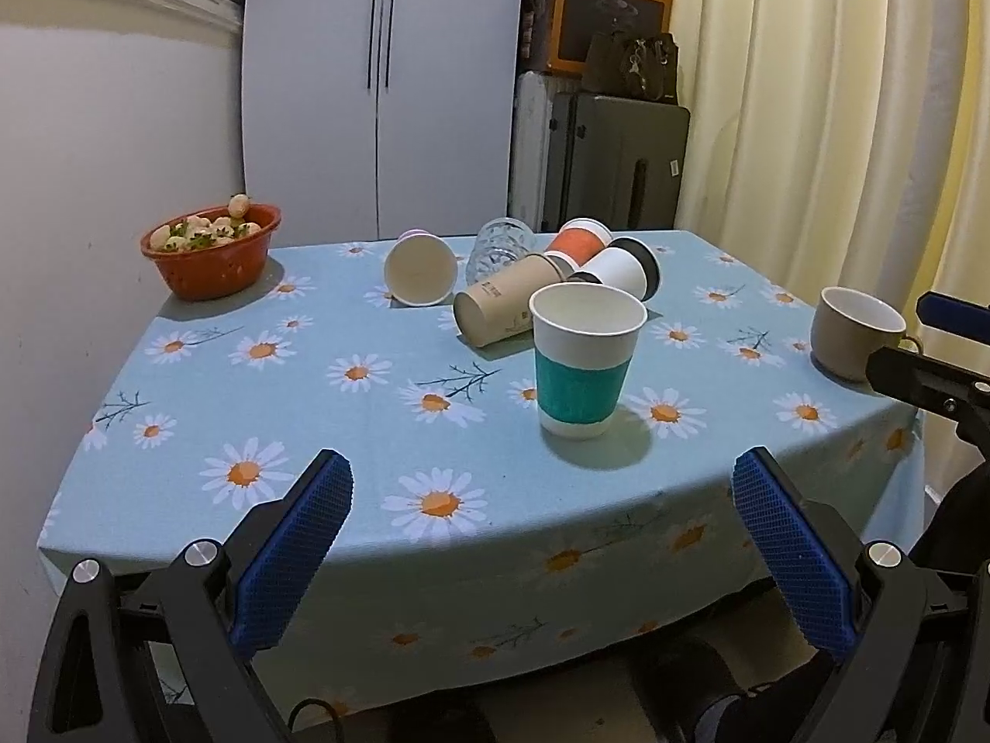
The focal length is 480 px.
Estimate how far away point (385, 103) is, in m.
1.503
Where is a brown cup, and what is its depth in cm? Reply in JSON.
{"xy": [498, 311], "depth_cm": 39.8}
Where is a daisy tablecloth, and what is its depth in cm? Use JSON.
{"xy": [312, 392], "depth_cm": 33.8}
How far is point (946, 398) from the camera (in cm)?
11.9
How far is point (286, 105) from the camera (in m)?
1.371
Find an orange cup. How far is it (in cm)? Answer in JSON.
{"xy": [583, 239], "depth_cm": 52.6}
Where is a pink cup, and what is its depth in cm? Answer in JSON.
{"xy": [422, 270], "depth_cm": 46.9}
